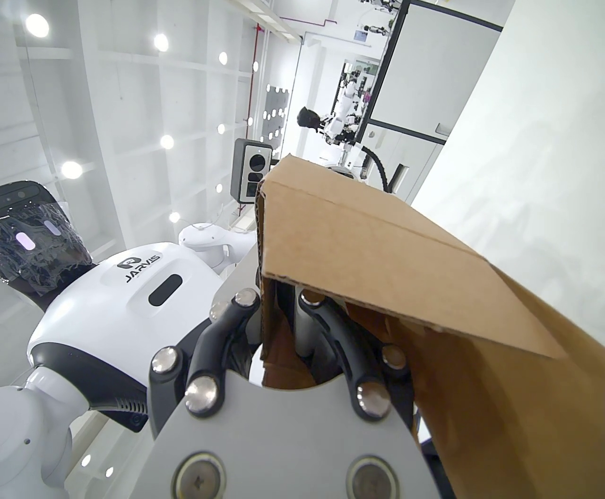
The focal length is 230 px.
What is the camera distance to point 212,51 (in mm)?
4555

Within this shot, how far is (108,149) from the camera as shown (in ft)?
10.664

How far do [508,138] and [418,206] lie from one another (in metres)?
0.298

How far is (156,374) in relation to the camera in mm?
67

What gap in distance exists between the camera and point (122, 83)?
10.684 feet

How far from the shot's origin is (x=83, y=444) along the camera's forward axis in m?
3.268

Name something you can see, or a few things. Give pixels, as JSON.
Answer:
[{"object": "carton wall", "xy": [378, 246]}]

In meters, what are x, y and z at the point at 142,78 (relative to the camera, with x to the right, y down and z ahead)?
(-2.433, -2.677, 3.506)

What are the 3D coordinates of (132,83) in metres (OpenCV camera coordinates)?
(-2.511, -2.511, 3.391)

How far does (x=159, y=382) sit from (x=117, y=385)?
0.353 metres

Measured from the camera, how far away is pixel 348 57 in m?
5.414

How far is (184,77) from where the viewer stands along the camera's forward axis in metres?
4.204

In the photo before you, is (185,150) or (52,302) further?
(185,150)

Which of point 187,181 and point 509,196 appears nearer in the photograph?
point 509,196

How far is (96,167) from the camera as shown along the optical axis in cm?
322.7

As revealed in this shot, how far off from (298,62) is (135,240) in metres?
5.907
